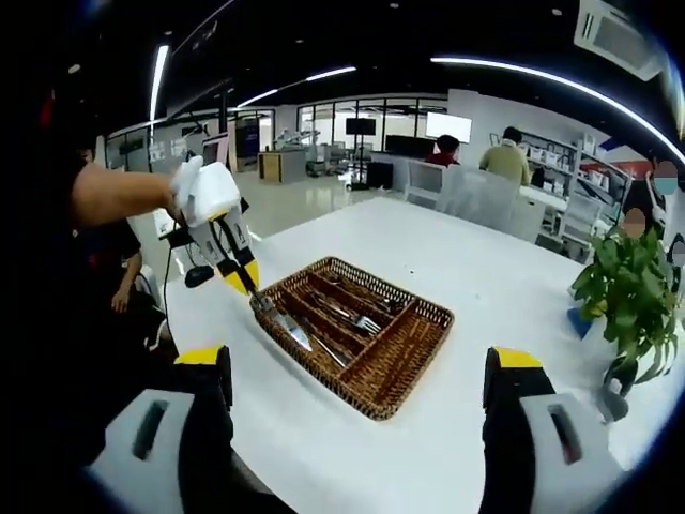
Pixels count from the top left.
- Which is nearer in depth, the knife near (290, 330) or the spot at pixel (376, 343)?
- the knife near (290, 330)
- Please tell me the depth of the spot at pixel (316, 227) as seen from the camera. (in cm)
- 88.3 centimetres
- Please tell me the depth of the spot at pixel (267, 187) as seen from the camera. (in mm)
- 4745 millimetres
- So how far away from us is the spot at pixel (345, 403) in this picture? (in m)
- 0.295 metres
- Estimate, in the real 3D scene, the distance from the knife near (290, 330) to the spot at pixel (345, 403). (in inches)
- 6.4 inches
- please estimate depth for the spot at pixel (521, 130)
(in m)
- 3.586 metres
